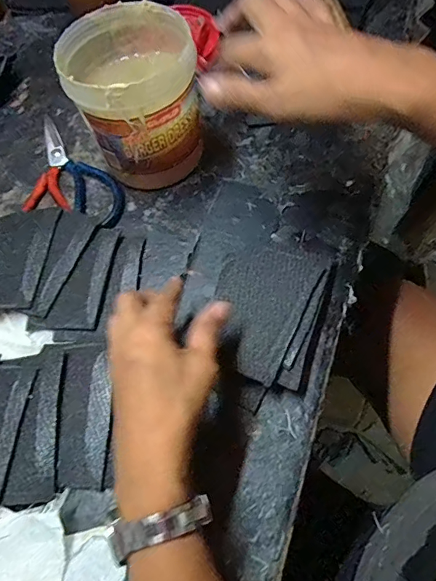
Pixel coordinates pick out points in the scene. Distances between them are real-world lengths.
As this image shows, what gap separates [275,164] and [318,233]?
3.83 inches

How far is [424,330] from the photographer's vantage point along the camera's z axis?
517 millimetres

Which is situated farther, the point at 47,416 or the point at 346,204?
the point at 346,204

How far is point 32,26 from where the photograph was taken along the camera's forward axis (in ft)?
2.045

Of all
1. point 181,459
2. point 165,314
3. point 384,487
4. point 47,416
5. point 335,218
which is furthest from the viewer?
point 384,487

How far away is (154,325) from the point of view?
11.36 inches

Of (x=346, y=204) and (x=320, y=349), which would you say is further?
(x=346, y=204)

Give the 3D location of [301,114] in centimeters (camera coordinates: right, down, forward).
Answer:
(5.2, -11.1, 27.9)

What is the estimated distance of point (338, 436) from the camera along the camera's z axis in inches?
41.32

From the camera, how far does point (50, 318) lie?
391mm

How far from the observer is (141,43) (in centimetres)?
43.5

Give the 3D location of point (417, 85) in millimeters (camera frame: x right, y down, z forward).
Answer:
(117, -121, 259)

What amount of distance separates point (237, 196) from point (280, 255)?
0.098 m

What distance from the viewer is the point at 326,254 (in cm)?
40.0

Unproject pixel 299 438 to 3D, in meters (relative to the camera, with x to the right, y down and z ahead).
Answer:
(0.062, 0.112, 0.334)

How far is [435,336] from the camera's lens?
20.17 inches

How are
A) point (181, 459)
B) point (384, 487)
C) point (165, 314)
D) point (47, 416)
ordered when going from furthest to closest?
point (384, 487)
point (47, 416)
point (165, 314)
point (181, 459)

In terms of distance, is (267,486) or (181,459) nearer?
(181,459)

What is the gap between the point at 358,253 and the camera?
410 mm

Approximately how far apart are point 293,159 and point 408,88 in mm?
209

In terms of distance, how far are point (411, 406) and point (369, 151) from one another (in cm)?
28.5

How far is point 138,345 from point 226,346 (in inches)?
3.65

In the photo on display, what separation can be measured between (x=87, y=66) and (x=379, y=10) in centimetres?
37.9
